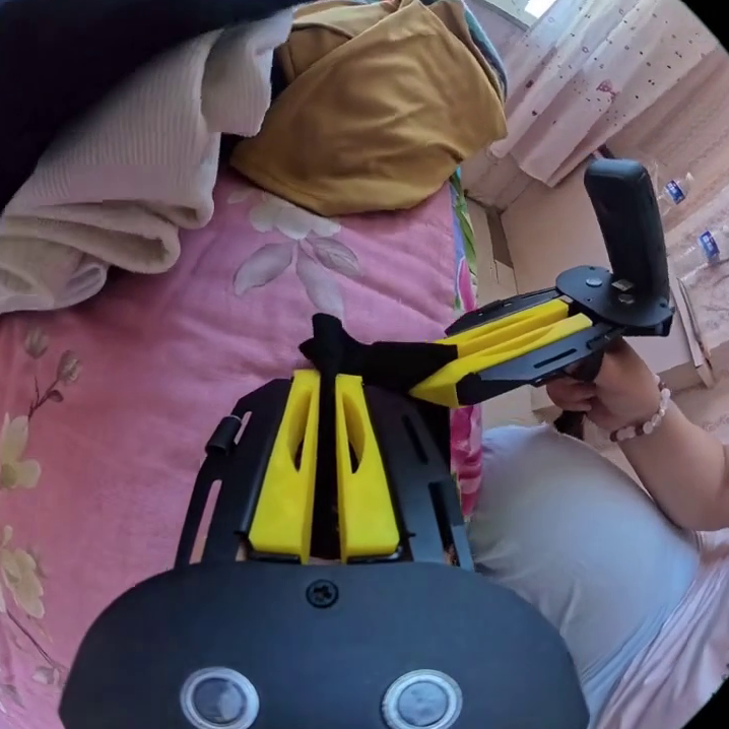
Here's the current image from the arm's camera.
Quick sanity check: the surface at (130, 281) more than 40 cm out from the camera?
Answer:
nope
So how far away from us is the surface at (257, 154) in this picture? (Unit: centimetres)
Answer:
Around 26 cm.
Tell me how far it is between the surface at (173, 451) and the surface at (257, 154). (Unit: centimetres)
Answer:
Straight line: 32 cm.
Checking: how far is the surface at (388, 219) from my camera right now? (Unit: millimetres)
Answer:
Around 324 mm.
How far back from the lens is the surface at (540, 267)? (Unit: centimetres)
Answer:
About 145 cm.
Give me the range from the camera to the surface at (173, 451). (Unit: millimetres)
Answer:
Around 178 mm.
